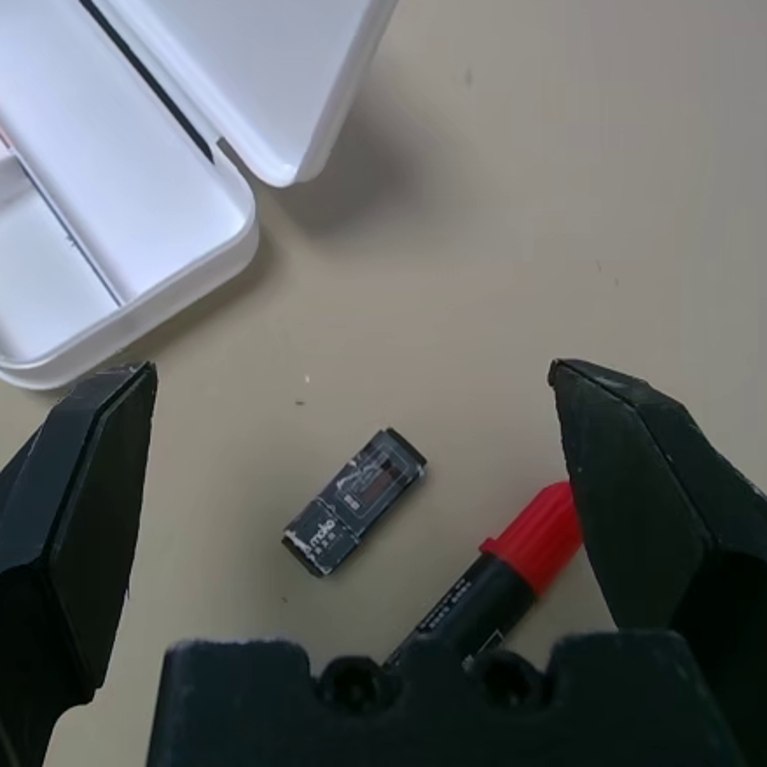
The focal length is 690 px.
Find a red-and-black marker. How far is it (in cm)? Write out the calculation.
Location: (518, 565)
Endpoints: (471, 568), (524, 614)
Size in the image = sqrt((524 - 471)^2 + (614 - 568)^2) = 70 px
True size ≈ 1.8 cm
Distance from the camera = focal length * true size / size in the image = 690 * 1.8 / 70 = 17.7 cm
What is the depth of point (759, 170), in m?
0.238
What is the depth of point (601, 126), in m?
0.241
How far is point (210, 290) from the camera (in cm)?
21.5
